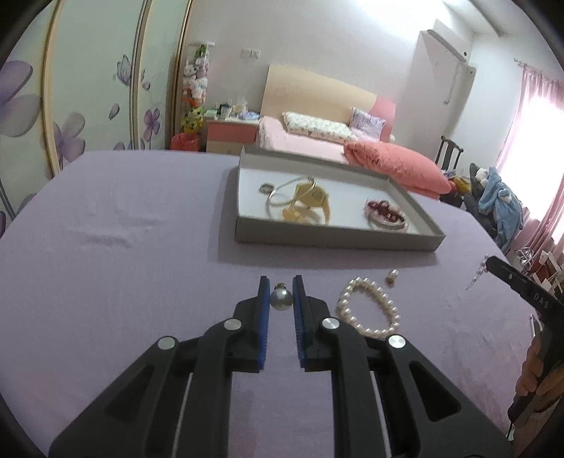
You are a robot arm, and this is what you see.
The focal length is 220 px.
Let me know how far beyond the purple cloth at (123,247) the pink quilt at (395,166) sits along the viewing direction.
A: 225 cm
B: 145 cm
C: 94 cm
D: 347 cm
C
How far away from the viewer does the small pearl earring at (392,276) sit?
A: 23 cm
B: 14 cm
A
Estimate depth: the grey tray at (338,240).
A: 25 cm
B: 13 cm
A
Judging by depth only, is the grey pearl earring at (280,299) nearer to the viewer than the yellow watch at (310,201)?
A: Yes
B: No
A
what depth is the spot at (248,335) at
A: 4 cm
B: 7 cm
B
